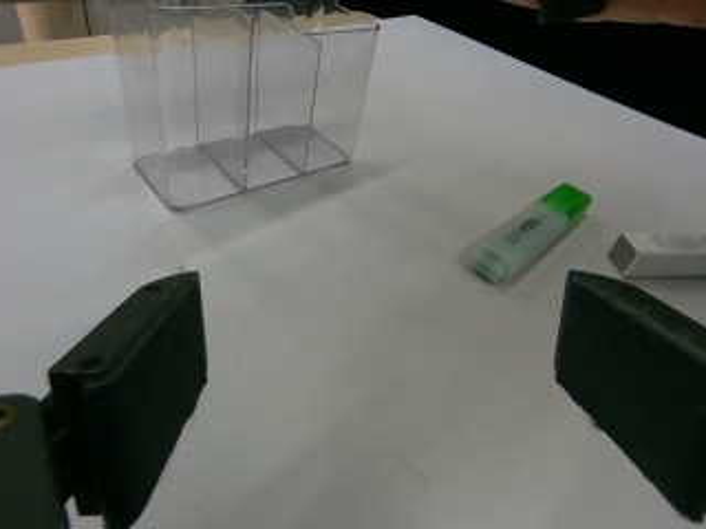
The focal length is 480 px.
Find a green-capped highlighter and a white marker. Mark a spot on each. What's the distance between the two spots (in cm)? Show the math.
Green-capped highlighter: at (526, 232), depth ≈ 26.4 cm
White marker: at (689, 252), depth ≈ 26.3 cm
Offset in the image plane ≈ 9.1 cm
Depth offset = 26.4 − 26.3 = 0.1 cm
Total distance = √(offset in the image plane² + depth offset²) = √(9.1² + 0.1²) = 9.1 cm
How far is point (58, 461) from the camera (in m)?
0.062
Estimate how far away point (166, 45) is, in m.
0.194
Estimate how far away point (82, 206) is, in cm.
24.3
